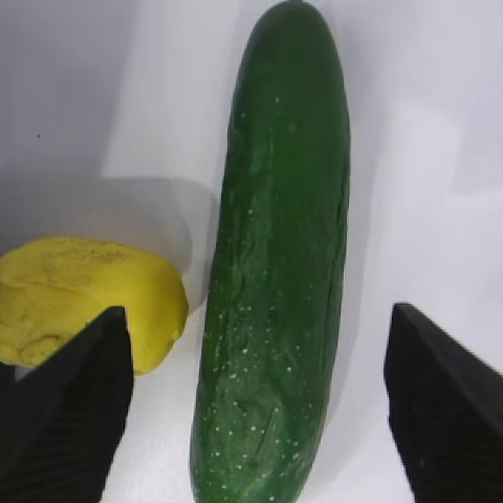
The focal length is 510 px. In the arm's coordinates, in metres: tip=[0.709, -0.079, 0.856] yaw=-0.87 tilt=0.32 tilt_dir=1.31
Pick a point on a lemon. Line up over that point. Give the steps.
Lemon: pixel (81, 300)
Where the gripper would land: (272, 304)
Offset right in the picture ≈ -0.057 m
Offset up in the picture ≈ -0.001 m
Picture right, in the arm's axes = (cos(yaw), sin(yaw)) = (cos(-0.87), sin(-0.87)) = (0.645, -0.764)
Picture up, in the arm's axes = (-sin(yaw), cos(yaw)) = (0.764, 0.645)
Move = offset right · picture right + offset up · picture up = -0.057 · (0.645, -0.764) + (-0.001) · (0.764, 0.645) = (-0.038, 0.043) m
New position = tip + move = (0.709, -0.079) + (-0.038, 0.043) = (0.671, -0.036) m
Length of the move = √((-0.038)² + 0.043²) = 0.057 m
Lined up to begin with (within 0.02 m)? 0.057 ≥ 0.02, so no
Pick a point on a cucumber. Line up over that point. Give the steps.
Cucumber: pixel (281, 261)
Where the gripper would land: (272, 304)
Offset right in the picture ≈ 0.003 m
Offset up in the picture ≈ 0.012 m
Picture right, in the arm's axes = (cos(yaw), sin(yaw)) = (cos(-0.87), sin(-0.87)) = (0.645, -0.764)
Picture up, in the arm's axes = (-sin(yaw), cos(yaw)) = (0.764, 0.645)
Move = offset right · picture right + offset up · picture up = 0.003 · (0.645, -0.764) + 0.012 · (0.764, 0.645) = (0.011, 0.005) m
New position = tip + move = (0.709, -0.079) + (0.011, 0.005) = (0.720, -0.074) m
Length of the move = √(0.011² + 0.005²) = 0.012 m
Lined up to begin with (within 0.02 m)? 0.012 < 0.02, so yes
